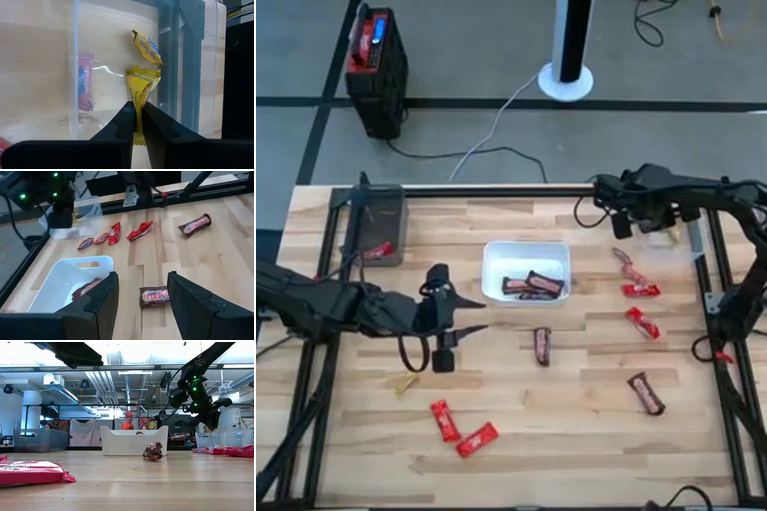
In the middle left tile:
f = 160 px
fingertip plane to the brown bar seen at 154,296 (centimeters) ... 16.8
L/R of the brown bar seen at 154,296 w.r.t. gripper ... right
